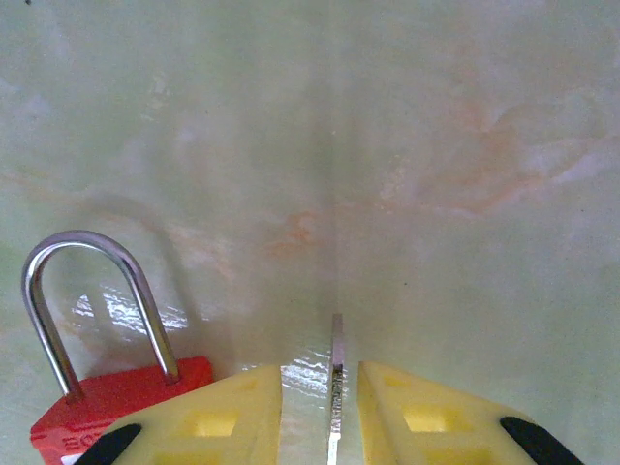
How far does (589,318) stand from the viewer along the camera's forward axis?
0.318 ft

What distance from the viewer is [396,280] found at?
0.313 ft

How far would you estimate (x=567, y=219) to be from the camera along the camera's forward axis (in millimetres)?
91

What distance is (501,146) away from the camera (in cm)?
8.7

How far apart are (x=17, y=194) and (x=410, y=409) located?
10.3cm

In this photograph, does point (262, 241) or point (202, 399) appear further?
point (262, 241)

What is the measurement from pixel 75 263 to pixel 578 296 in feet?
0.43

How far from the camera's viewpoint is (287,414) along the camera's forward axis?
10.6 cm

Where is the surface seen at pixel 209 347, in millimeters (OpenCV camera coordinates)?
(-28, 31, 102)

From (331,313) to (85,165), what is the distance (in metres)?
0.07

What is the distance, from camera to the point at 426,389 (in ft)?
0.24

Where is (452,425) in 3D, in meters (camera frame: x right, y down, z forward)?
(0.025, 0.035, 0.067)

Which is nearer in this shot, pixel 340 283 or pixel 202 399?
pixel 202 399

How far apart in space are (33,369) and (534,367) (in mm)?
138

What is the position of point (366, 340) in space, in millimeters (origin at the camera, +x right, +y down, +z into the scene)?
(14, 28, 100)

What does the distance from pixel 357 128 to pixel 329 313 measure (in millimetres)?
47

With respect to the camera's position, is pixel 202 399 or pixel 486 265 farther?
pixel 486 265

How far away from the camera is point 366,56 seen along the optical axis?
0.271ft

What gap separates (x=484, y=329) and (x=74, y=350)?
0.11m

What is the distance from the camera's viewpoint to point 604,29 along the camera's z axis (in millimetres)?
80

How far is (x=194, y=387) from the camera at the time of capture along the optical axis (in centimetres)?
9.3
